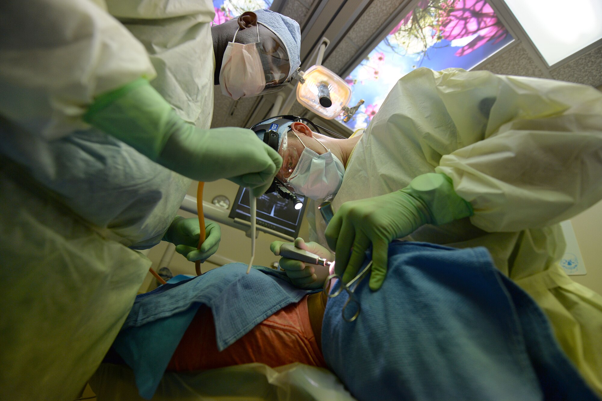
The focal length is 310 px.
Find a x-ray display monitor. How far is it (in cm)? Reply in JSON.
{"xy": [270, 212], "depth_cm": 135.0}
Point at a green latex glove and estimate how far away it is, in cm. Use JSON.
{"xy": [183, 138], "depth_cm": 38.1}
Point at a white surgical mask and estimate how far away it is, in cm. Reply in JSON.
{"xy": [242, 70], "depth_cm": 74.2}
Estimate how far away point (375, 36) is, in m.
1.17
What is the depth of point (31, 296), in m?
0.38
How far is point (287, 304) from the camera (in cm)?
56.4
